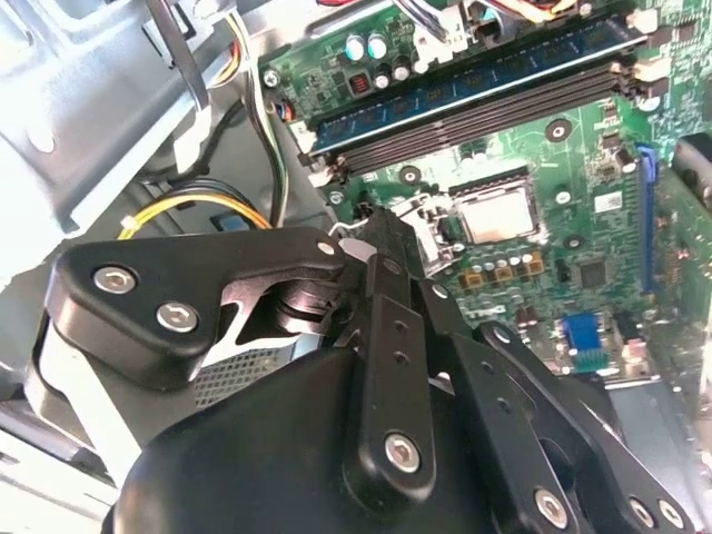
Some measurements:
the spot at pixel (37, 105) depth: 10.2 centimetres.
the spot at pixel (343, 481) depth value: 6.4 centimetres.
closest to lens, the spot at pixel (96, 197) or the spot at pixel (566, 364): The spot at pixel (96, 197).
